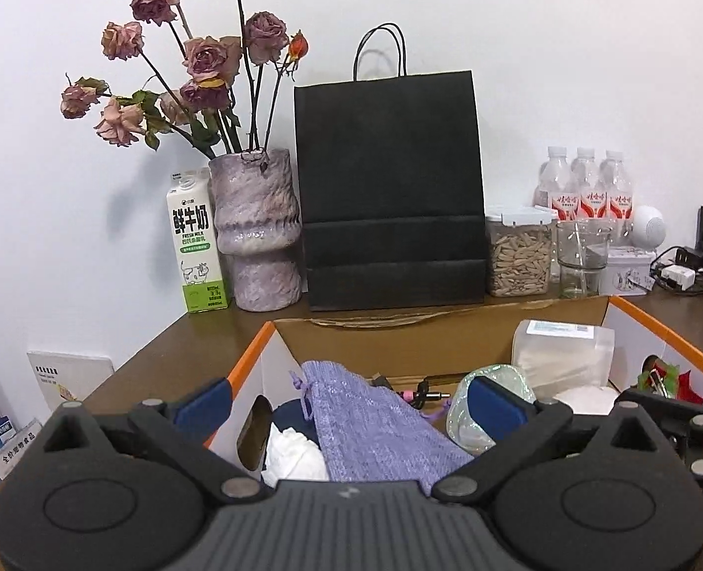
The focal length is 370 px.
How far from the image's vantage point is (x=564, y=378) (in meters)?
0.248

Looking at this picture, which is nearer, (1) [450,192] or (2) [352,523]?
(2) [352,523]

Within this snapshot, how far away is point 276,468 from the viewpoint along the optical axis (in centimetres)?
16.6

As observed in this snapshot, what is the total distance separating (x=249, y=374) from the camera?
249mm

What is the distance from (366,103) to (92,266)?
0.700m

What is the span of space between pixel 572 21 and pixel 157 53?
2.603 feet

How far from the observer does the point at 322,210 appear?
0.512m

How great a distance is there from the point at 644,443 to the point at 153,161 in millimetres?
778

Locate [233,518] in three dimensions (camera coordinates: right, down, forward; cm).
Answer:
(-1.9, 3.8, 4.9)

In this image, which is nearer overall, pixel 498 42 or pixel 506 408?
pixel 506 408

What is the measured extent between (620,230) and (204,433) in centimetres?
67.4

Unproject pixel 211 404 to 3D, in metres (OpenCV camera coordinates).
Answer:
(-0.051, 0.043, 0.122)

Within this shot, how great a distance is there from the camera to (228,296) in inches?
23.91

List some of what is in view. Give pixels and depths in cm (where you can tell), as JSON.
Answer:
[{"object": "purple knitted pouch", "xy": [383, 432], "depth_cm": 19.6}, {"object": "orange-edged cardboard box", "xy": [671, 338]}]

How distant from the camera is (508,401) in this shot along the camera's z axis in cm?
10.8

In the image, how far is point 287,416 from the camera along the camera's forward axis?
22.9 cm

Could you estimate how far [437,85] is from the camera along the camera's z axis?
43.9 centimetres

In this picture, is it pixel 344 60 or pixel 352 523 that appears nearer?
pixel 352 523
